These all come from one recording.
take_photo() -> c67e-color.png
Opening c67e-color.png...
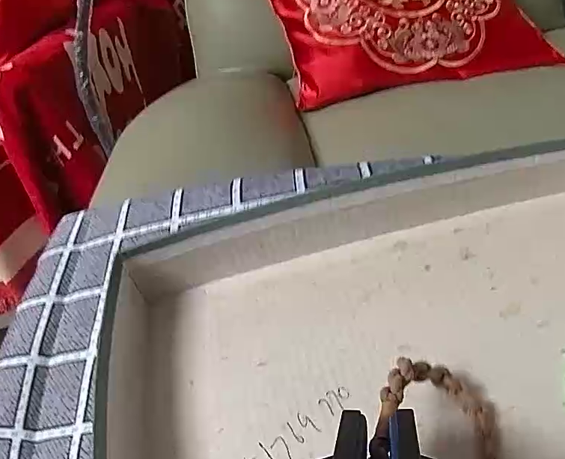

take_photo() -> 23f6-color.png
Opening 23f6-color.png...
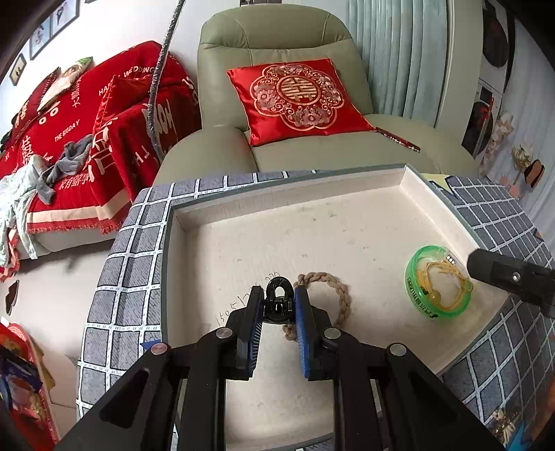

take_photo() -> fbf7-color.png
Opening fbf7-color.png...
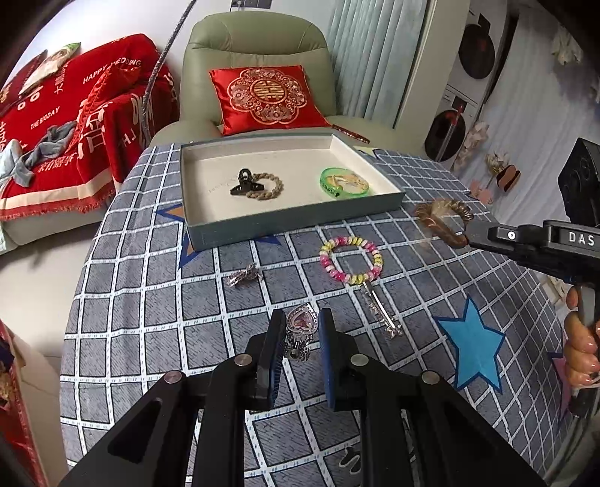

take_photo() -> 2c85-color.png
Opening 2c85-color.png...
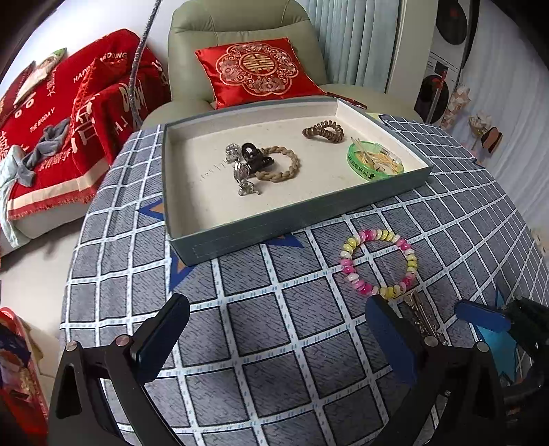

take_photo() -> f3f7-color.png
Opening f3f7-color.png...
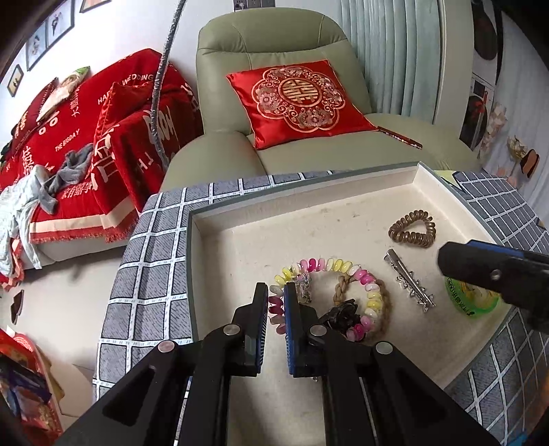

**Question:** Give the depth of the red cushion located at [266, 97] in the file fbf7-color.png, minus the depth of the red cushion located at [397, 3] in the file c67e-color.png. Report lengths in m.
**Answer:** 0.096 meters

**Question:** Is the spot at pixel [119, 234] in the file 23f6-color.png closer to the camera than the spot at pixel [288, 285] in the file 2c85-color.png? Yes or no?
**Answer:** no

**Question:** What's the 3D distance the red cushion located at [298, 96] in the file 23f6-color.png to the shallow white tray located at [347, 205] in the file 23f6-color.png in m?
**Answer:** ~0.529 meters

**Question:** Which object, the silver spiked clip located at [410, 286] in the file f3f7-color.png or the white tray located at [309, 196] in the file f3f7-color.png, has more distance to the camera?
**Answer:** the white tray

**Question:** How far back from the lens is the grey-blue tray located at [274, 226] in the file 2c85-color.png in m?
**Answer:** ~0.155 meters

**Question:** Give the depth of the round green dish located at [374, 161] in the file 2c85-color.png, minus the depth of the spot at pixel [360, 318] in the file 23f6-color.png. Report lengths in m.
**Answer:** 0.087 meters

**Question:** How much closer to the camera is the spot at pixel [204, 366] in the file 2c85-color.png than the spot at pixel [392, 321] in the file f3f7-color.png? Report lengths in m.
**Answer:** 0.023 meters

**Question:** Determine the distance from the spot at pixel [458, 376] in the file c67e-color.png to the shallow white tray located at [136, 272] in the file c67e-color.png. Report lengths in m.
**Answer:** ~0.151 meters

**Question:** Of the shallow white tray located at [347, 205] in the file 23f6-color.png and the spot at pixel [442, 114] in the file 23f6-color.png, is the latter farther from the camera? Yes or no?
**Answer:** yes

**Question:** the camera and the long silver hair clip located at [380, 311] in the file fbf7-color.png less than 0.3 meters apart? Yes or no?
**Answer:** yes

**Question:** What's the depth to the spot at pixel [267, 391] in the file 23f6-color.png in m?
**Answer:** ~0.115 meters

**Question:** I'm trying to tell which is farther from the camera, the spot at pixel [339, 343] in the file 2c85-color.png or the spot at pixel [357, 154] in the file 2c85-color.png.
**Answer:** the spot at pixel [357, 154] in the file 2c85-color.png

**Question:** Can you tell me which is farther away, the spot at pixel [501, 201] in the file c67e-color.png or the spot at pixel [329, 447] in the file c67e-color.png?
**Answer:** the spot at pixel [501, 201] in the file c67e-color.png

